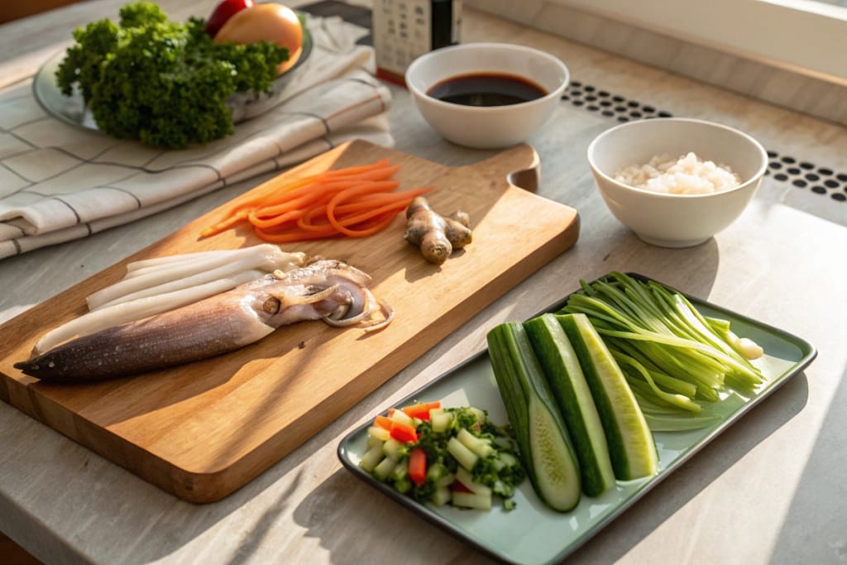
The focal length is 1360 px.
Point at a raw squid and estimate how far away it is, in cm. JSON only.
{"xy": [215, 325], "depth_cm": 87.0}
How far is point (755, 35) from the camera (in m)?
1.185
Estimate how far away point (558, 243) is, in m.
0.987
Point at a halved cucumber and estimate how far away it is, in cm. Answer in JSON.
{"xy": [534, 417], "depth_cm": 79.2}
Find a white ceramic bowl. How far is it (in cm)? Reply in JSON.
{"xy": [676, 208], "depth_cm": 94.6}
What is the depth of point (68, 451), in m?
0.846
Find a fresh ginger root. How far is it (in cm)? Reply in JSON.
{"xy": [436, 231], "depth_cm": 95.9}
